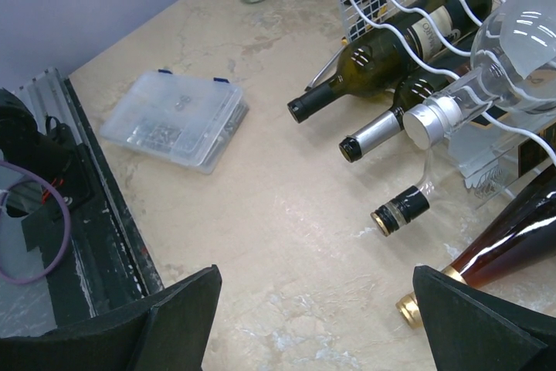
Lateral offset, tool tip to the wine bottle at pixel 376,62?
Answer:
7.3cm right
